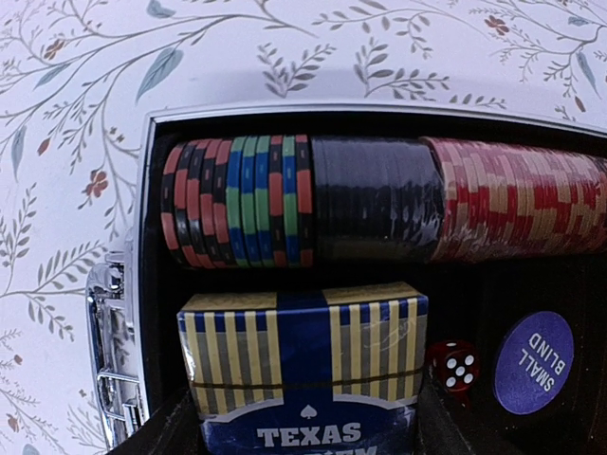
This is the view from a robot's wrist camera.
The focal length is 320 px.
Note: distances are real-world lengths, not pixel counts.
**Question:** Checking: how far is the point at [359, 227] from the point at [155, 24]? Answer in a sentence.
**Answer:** The 3D distance between the point at [359, 227] and the point at [155, 24] comes to 15 cm.

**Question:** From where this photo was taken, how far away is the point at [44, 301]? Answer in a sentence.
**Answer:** The distance from the camera to the point at [44, 301] is 12 cm.

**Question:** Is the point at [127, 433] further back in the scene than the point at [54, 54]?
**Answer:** Nope.

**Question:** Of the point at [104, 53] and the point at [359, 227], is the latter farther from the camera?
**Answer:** Nope.

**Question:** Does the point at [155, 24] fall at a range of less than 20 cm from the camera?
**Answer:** Yep.

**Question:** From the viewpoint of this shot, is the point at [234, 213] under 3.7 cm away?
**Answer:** Nope.

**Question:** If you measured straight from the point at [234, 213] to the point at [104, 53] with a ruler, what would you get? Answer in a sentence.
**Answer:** The straight-line distance between the point at [234, 213] and the point at [104, 53] is 14 cm.

